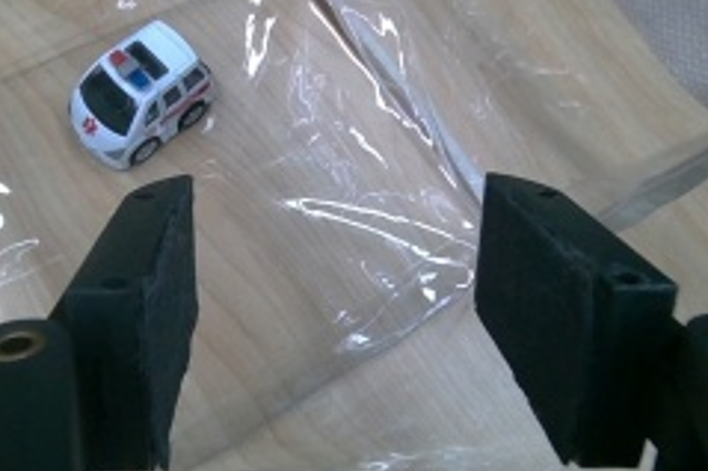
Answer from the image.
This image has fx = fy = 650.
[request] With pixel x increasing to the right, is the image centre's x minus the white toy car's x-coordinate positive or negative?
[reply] positive
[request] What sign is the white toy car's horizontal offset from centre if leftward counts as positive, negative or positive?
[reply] positive
